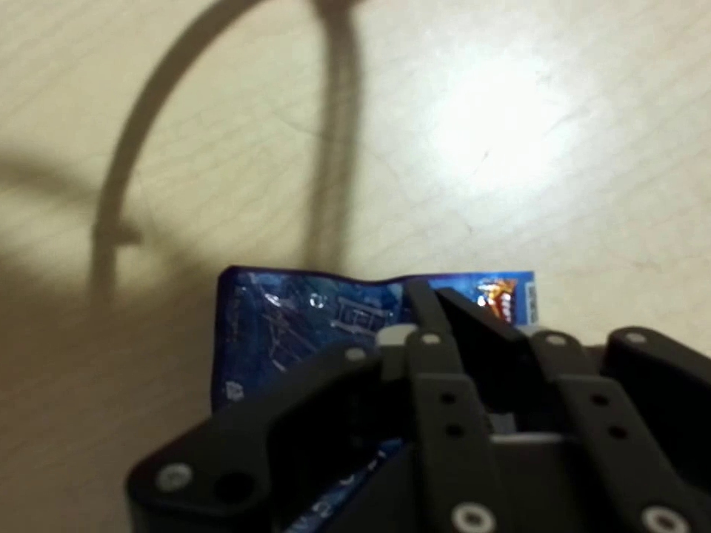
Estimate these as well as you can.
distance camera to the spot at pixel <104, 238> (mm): 200
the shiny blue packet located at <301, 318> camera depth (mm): 182
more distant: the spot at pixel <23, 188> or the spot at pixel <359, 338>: spot at pixel <23, 188>
